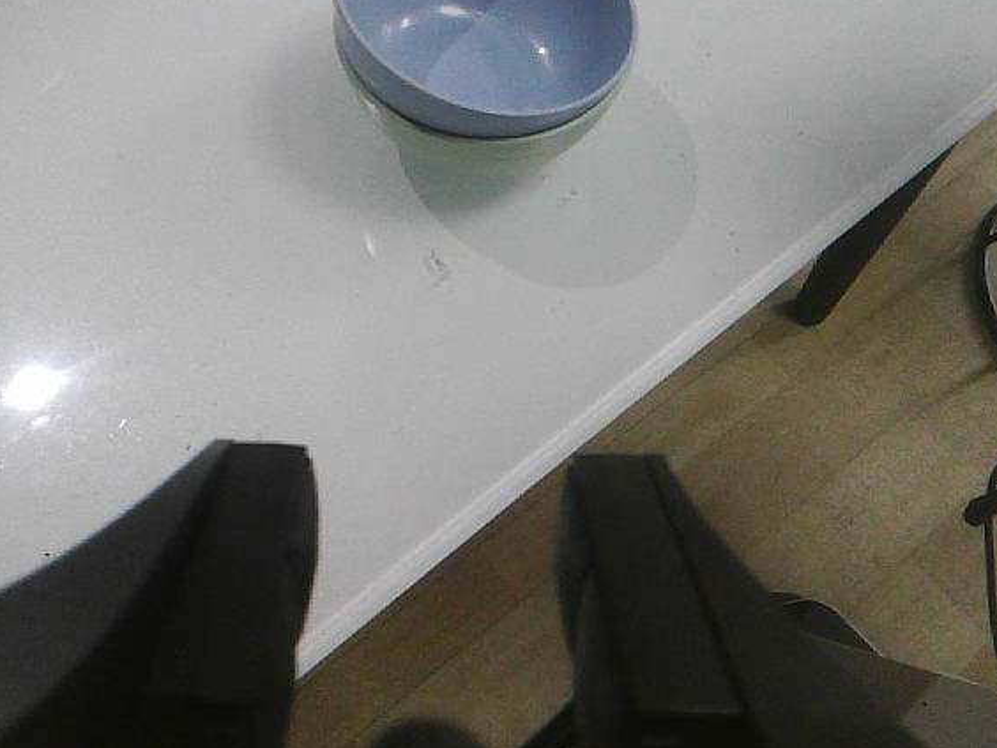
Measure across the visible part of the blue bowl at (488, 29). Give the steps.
True size ≈ 13.0 cm
Edge pixels: (334, 30), (635, 30)
Size in the image = 635 - 334 = 301 px
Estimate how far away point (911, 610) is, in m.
1.09
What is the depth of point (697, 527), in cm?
9.7
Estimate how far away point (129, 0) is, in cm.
46.5
